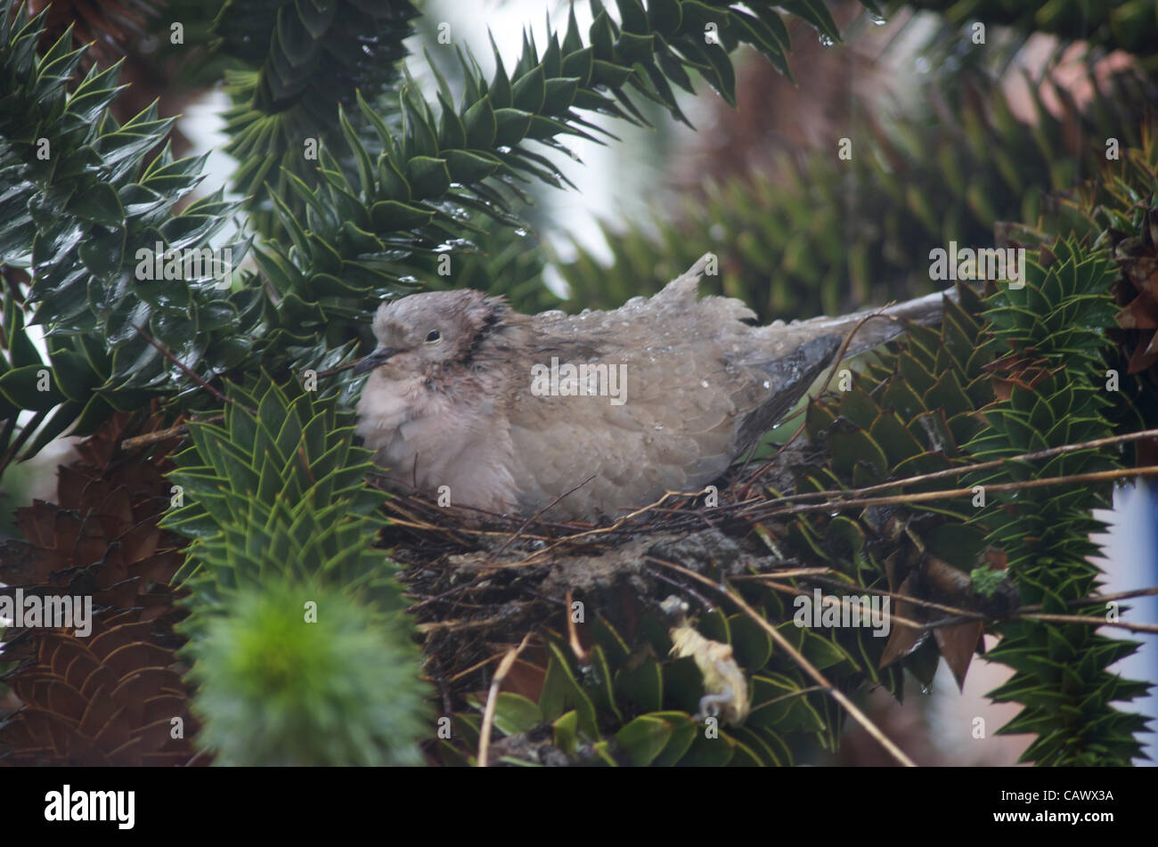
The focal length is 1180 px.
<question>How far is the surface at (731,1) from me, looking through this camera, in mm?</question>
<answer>The depth is 580 millimeters.</answer>
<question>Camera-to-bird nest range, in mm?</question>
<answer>568 millimeters.</answer>
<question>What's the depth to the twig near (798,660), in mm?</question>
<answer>Its depth is about 521 millimeters.</answer>
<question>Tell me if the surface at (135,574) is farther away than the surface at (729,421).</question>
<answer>nope</answer>
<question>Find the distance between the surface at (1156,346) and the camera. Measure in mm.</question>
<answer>Approximately 568 millimeters.</answer>
